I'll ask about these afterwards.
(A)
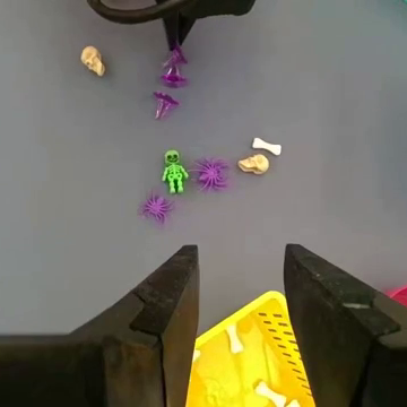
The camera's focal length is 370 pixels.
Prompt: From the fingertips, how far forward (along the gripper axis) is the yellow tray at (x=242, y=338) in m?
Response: 0.139 metres

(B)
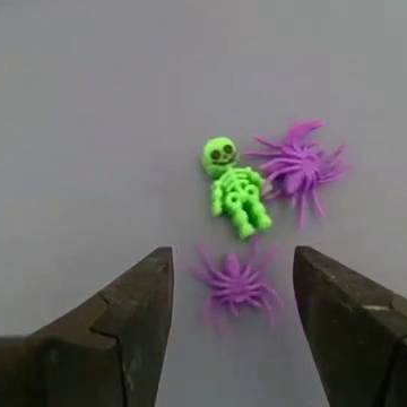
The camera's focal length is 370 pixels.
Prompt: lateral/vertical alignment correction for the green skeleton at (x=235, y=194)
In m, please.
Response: left by 0.000 metres; up by 0.016 metres

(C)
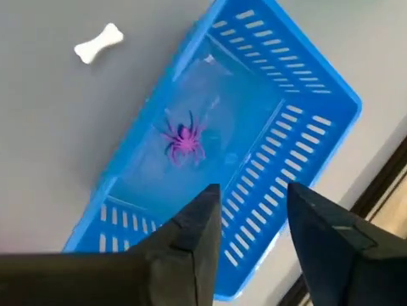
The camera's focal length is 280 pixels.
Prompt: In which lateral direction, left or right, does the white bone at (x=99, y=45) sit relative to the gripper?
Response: left

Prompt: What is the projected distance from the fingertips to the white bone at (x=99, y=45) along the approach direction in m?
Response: 0.057 metres

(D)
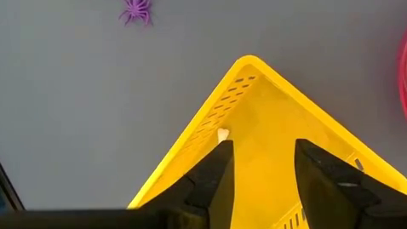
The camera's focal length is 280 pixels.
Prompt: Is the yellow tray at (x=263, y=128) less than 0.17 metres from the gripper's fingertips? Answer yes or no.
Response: yes

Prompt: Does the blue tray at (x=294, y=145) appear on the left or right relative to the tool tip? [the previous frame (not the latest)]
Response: right

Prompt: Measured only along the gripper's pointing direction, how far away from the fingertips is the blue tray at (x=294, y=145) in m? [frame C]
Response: 0.084 metres

